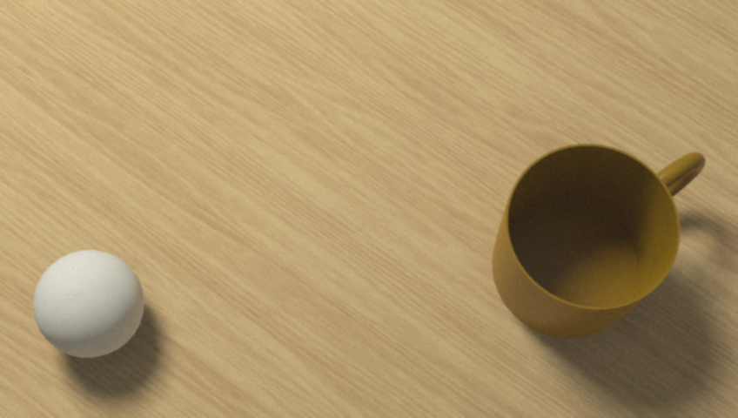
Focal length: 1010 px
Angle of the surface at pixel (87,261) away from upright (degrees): 52
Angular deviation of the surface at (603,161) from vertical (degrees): 1
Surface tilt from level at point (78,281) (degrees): 9
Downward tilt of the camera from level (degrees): 71
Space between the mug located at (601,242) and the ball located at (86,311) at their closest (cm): 18.9
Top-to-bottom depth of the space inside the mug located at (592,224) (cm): 7.5
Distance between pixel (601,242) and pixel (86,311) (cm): 28.3
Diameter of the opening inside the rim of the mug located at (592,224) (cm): 8.3
